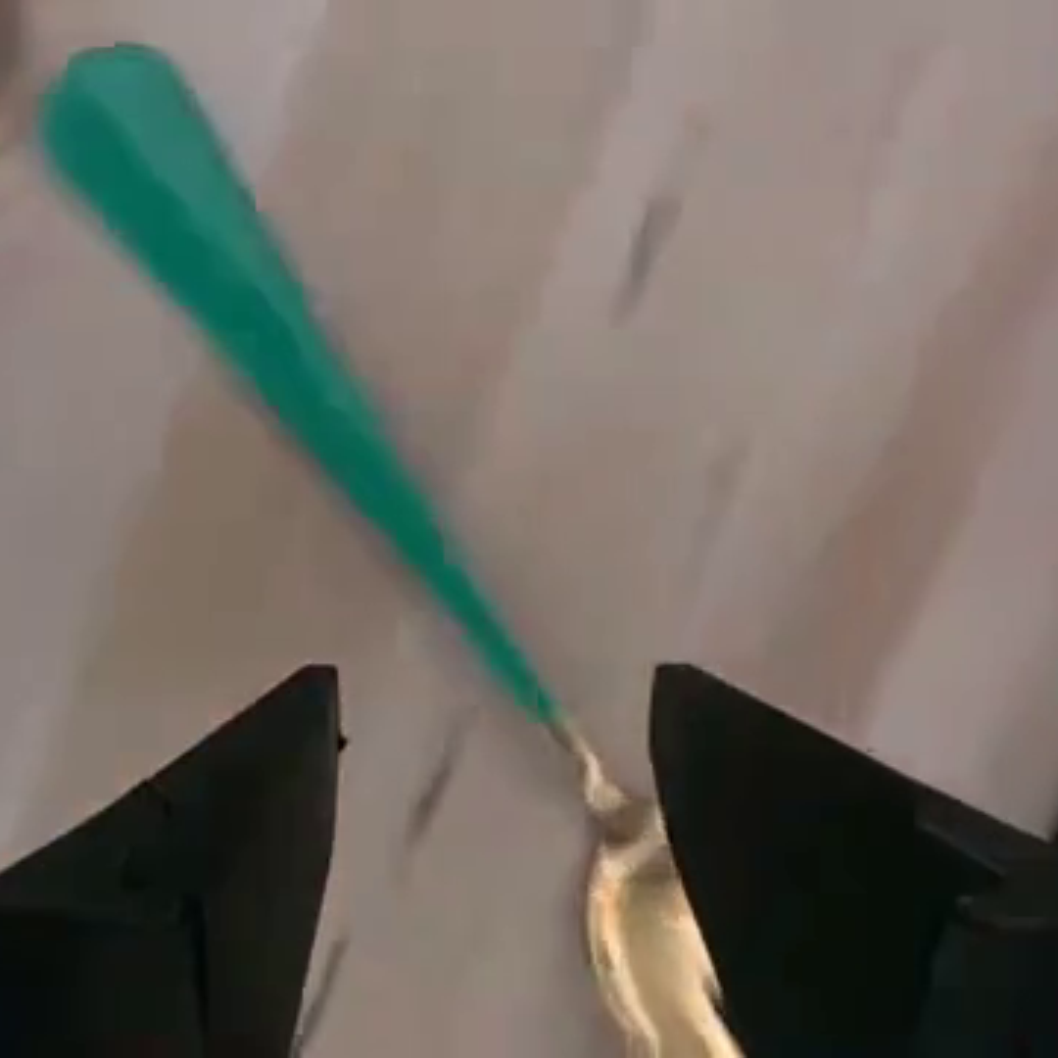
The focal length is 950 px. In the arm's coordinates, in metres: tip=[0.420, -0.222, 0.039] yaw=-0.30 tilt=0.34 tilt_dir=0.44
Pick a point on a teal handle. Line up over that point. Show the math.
Teal handle: pixel (124, 130)
Spot straight below the gripper: (406, 627)
Error right in the picture ≈ -0.039 m
Error up in the picture ≈ 0.069 m
Picture right, in the arm's axes = (cos(yaw), sin(yaw)) = (cos(-0.30), sin(-0.30)) = (0.955, -0.296)
Picture up, in the arm's axes = (-sin(yaw), cos(yaw)) = (0.296, 0.955)
Move = error right × picture right + error up × picture up = -0.039 × (0.955, -0.296) + 0.069 × (0.296, 0.955) = (-0.017, 0.077) m
Target = tip + move = (0.420, -0.222) + (-0.017, 0.077) = (0.403, -0.145) m
Distance to move = √((-0.017)² + 0.077²) = 0.079 m
Lined up before moving (within 0.02 m)? 0.079 ≥ 0.02, so no
